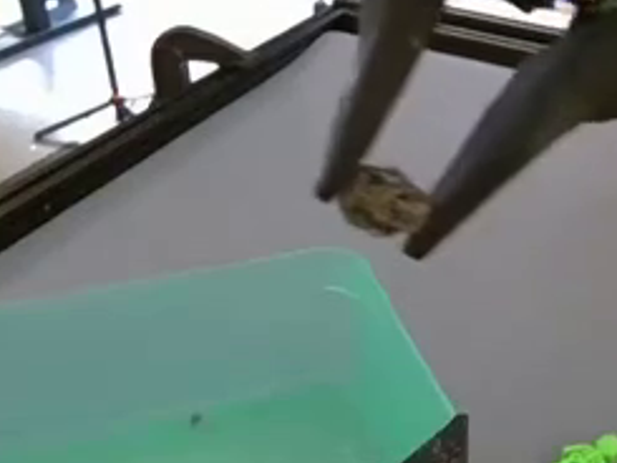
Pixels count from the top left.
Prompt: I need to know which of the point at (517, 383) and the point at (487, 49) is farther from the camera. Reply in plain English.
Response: Out of the point at (517, 383) and the point at (487, 49), the one further from the camera is the point at (487, 49).

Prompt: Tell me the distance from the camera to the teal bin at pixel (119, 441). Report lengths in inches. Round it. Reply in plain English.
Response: Relative to the camera, the teal bin at pixel (119, 441) sits at a depth of 14 inches.

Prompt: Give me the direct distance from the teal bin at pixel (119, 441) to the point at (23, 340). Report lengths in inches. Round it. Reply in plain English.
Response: Measured point to point, the teal bin at pixel (119, 441) and the point at (23, 340) are 2 inches apart.

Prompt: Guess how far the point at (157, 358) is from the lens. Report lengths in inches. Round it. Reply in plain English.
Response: From the viewpoint of this photo, the point at (157, 358) is 14 inches away.

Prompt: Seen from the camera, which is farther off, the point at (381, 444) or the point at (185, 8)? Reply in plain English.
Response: Of the point at (381, 444) and the point at (185, 8), the one with the larger depth is the point at (185, 8).

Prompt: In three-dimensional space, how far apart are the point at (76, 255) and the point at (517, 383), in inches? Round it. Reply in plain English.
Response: The point at (76, 255) and the point at (517, 383) are 10 inches apart.

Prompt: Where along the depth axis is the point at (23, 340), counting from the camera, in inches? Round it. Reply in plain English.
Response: From where the picture was taken, the point at (23, 340) is about 13 inches away.

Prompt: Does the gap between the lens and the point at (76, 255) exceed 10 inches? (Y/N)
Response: Y

